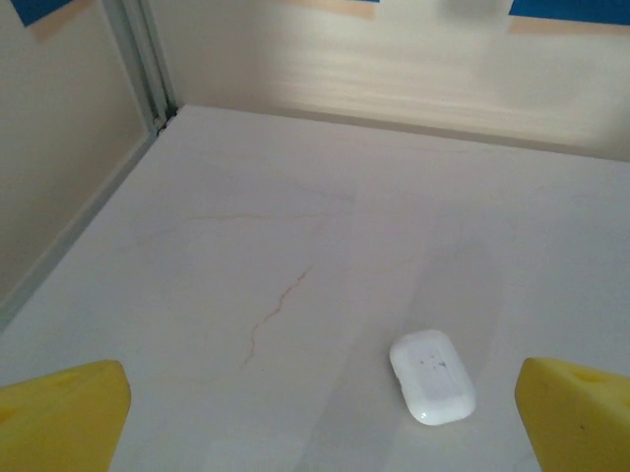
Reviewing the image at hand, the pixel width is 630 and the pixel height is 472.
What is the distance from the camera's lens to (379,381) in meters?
0.26

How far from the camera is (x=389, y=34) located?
0.41m

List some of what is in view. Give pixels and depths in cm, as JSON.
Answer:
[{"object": "case", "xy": [432, 377], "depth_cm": 24.3}]

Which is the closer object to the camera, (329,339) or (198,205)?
(329,339)

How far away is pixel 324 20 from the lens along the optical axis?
1.343 ft

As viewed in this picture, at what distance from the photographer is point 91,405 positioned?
0.266ft

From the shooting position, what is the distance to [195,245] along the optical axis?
0.34 m

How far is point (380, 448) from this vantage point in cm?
23.4

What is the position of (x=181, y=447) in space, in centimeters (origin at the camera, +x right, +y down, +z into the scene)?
(-8.1, 12.9, 23.3)

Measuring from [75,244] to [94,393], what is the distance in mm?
305

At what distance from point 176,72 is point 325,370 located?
0.41 meters

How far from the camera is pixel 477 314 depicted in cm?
29.7

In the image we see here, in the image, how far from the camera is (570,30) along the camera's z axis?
14.62 inches

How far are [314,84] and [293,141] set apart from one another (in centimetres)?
8.0

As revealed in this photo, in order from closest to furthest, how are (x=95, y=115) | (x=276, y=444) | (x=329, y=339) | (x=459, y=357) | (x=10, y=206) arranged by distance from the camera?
(x=276, y=444), (x=459, y=357), (x=329, y=339), (x=10, y=206), (x=95, y=115)

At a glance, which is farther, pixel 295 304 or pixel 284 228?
pixel 284 228

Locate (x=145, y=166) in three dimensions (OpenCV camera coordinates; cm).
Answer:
(-18.1, -7.3, 40.8)

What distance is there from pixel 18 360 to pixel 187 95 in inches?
14.37
